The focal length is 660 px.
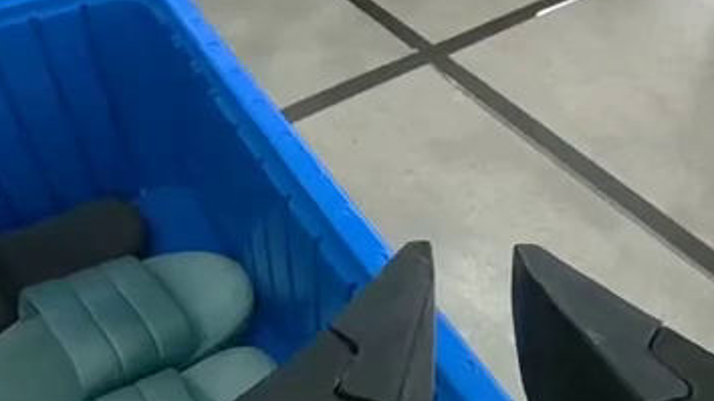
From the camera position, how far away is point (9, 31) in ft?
1.478

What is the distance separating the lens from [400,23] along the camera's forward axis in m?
2.333

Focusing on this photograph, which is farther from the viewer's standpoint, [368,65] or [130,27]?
[368,65]

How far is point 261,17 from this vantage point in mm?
2351

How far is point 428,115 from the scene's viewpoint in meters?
2.003

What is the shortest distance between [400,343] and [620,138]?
6.745ft

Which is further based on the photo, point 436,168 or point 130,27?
point 436,168

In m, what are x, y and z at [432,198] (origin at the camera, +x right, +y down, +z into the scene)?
(0.209, -0.008, 1.784)

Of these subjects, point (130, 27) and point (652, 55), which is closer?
point (130, 27)

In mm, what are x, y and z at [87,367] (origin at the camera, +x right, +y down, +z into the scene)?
(-160, 100, 421)

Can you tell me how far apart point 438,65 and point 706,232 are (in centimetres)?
98.2

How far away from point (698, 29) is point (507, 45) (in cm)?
78.6

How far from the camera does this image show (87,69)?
496mm

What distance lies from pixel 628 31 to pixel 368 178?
1.236 meters

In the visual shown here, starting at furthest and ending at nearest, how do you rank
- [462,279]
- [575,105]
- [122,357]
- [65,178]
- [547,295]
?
[575,105]
[462,279]
[65,178]
[122,357]
[547,295]

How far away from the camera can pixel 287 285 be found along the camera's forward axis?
1.353ft

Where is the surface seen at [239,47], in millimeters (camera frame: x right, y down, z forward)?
(-389, -516, 2228)

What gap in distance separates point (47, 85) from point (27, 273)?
0.432 ft

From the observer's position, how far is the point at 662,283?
1.602 meters

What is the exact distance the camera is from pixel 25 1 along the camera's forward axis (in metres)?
0.452

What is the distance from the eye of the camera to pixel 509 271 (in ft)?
5.337

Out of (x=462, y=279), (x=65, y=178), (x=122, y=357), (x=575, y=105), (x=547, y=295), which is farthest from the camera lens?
(x=575, y=105)
